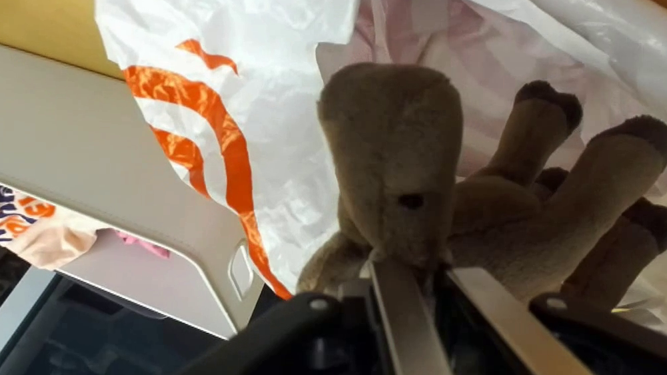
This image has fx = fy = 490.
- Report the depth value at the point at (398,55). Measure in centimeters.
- The distance between the lens and the point at (398,55) is 33.1 cm.
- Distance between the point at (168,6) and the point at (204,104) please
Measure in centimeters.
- The point at (168,6) and the point at (204,104) sit about 6.7 cm from each other.
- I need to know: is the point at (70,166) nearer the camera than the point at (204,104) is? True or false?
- False
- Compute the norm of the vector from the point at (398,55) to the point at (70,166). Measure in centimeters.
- The 3D distance between the point at (398,55) and the point at (70,166) comes to 32.9 cm.
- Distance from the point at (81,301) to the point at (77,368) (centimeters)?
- A string stretched from the point at (77,368) to the point at (81,301) would measure 57.8 cm.
